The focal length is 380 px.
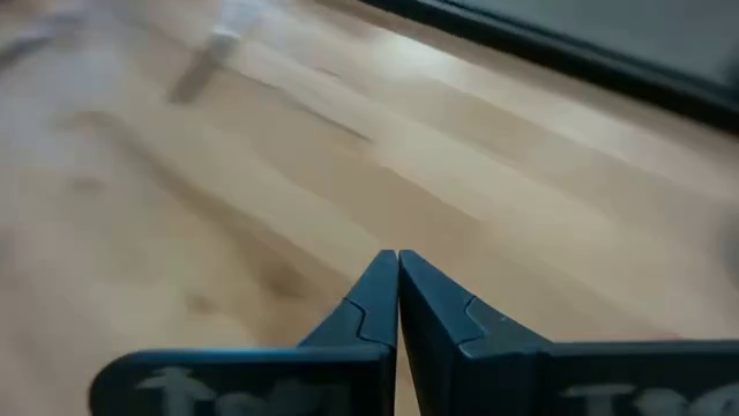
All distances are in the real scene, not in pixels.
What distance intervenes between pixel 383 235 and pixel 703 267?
0.175 meters

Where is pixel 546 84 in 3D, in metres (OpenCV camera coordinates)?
(0.138, -0.092, 0.287)

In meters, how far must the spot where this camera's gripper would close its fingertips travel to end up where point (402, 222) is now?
0.129

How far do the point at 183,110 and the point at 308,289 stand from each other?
20.0 cm

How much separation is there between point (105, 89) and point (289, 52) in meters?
0.172

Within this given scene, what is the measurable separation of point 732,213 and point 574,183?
8.5 centimetres

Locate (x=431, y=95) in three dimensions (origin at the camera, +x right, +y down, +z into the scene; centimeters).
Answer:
(5.0, -8.6, 29.4)

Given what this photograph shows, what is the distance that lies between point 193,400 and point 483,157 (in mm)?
247

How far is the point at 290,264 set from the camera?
22.9cm

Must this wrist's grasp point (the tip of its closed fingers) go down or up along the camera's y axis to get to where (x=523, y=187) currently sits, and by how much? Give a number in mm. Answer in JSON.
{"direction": "up", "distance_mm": 30}

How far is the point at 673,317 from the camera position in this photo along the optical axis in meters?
0.190

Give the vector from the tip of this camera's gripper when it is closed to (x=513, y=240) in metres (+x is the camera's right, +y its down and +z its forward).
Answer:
(0.076, 0.002, 0.113)

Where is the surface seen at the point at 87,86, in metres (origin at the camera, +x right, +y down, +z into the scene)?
(-0.260, -0.111, 0.347)

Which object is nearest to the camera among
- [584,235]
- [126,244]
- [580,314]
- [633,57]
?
[580,314]

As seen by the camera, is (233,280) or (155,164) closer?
(233,280)

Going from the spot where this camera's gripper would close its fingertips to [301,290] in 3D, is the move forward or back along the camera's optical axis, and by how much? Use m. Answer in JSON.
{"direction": "forward", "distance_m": 0.110}

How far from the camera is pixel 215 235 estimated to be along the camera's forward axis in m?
0.246

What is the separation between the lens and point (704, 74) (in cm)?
26.3

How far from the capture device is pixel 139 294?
0.229 m

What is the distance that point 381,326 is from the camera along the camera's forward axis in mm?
64

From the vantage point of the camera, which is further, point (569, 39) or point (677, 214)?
point (569, 39)

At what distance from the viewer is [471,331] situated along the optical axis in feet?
0.206

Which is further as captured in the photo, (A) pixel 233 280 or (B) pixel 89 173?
(B) pixel 89 173

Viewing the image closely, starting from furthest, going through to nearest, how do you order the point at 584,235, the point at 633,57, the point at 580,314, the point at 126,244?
the point at 633,57, the point at 126,244, the point at 584,235, the point at 580,314

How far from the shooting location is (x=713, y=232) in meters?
0.211

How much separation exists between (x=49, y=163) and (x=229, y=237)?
0.181 metres

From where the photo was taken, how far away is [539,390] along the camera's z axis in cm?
3.8
